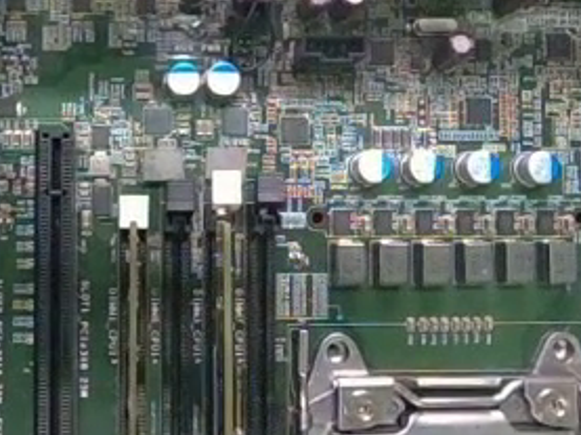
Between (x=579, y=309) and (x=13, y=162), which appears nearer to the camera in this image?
(x=13, y=162)

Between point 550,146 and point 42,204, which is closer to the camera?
point 42,204

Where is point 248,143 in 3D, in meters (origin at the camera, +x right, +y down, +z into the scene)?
(-0.011, -0.018, 0.205)

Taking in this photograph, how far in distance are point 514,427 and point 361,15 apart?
0.11 meters

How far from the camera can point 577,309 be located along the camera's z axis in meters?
0.22

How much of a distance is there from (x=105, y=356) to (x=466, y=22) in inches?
4.79

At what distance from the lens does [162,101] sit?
0.20 m

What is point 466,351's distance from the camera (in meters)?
0.21

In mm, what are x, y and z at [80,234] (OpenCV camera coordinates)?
(-50, 4, 196)

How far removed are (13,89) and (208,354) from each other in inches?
3.13

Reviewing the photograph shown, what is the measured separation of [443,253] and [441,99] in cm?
3.8

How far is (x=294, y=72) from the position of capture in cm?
20.6

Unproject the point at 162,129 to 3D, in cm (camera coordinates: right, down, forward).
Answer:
(-3.1, -2.2, 20.0)

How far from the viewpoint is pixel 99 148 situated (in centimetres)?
19.8

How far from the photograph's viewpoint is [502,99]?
215 millimetres

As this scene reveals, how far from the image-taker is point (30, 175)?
195 millimetres

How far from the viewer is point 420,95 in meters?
0.21

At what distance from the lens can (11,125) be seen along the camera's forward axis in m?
0.19

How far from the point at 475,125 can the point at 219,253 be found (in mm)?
71
